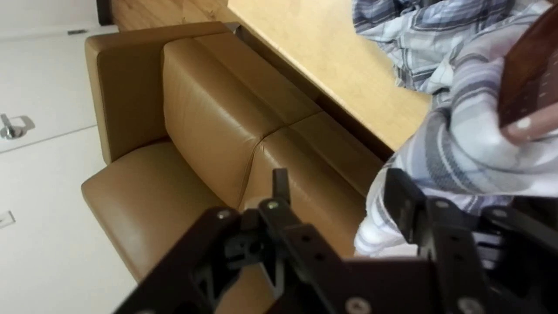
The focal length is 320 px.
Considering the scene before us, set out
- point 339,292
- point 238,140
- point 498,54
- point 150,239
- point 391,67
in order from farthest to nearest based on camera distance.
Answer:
point 150,239, point 238,140, point 391,67, point 498,54, point 339,292

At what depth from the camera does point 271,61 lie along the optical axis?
4.622 ft

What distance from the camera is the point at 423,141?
156 mm

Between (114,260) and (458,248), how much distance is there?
1590 mm

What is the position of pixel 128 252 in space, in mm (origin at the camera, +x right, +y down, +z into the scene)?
(-639, 397, 1342)

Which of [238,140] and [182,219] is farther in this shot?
[182,219]

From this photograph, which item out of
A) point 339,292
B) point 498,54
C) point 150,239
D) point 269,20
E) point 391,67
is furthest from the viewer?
point 150,239

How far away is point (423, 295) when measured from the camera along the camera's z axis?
0.083 m

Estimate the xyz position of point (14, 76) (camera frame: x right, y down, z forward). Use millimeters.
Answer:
(-1632, -500, 1959)

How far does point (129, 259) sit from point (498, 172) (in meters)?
1.469

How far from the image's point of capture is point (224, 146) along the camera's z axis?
1197 mm

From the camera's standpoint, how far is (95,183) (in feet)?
4.826

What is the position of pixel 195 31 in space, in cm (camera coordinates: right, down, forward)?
(-36.0, -53.3, 135.0)

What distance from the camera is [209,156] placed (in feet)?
4.289

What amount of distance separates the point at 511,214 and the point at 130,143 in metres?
1.596

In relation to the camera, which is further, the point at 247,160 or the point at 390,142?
the point at 247,160

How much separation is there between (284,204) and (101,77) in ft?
4.182

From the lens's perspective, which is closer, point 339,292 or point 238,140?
point 339,292

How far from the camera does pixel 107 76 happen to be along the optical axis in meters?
1.183

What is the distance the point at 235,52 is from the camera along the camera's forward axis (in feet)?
4.366

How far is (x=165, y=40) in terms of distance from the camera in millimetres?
1247

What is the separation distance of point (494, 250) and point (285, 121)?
101.6cm

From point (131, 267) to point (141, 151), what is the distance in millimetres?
534
